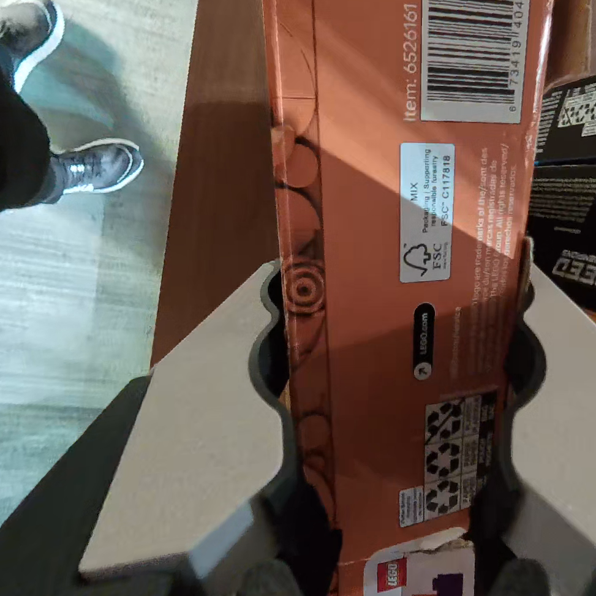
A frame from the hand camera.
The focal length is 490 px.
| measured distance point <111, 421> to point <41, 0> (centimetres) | 153.1 |
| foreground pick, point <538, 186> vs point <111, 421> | point <111, 421> |
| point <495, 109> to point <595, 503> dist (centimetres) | 7.5 |
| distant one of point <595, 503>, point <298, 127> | point <298, 127> |
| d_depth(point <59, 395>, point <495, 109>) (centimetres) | 145.9 |
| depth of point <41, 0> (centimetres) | 132.9 |
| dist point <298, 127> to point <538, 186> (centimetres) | 17.8 |
